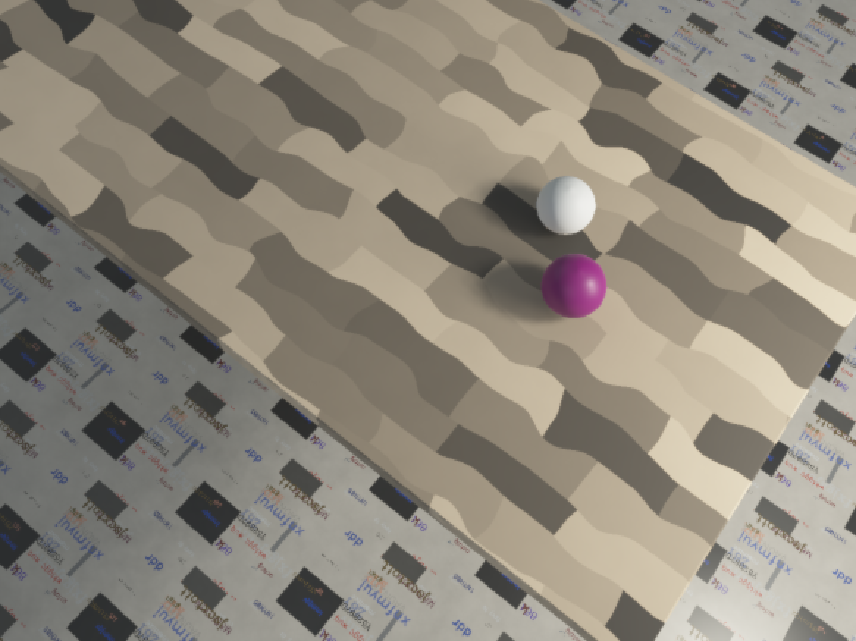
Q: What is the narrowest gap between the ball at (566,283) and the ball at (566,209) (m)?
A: Approximately 0.037 metres.
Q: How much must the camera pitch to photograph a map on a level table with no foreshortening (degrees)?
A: Approximately 25°.
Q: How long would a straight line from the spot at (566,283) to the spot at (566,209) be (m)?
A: Approximately 0.098 metres.
